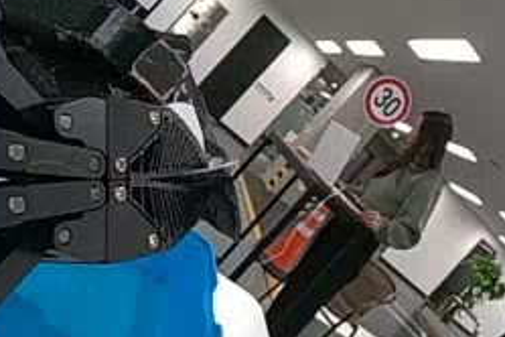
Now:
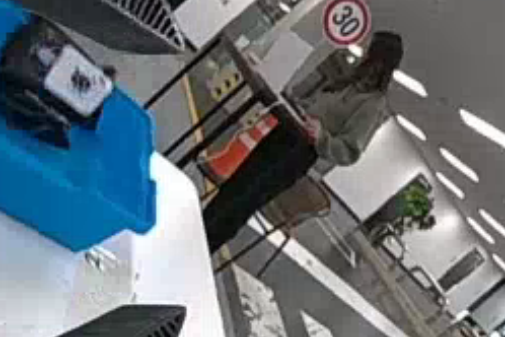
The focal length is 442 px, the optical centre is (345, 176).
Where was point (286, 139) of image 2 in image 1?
[345, 230]
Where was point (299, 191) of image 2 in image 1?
[362, 279]
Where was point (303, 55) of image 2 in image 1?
[351, 145]
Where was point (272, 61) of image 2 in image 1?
[322, 154]
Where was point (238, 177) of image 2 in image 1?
[301, 270]
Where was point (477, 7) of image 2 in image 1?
out of view
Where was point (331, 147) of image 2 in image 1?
[391, 232]
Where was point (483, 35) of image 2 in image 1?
out of view
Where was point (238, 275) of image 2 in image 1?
out of view
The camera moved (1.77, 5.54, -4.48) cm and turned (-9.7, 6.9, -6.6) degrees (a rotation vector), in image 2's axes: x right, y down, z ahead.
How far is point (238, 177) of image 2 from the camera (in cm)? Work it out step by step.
Same point in image 1: (301, 270)
Lens distortion: small
Without the rotation = (301, 270) rotated by (9.7, -6.9, 6.6) degrees = (241, 186)
Shift in y = 186 - 177 = 9 px, too small to triangulate
Estimated depth ≈ 216.7 cm
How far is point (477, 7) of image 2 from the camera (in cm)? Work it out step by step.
Same point in image 1: out of view, so can't triangulate
Estimated depth ≈ 371.0 cm
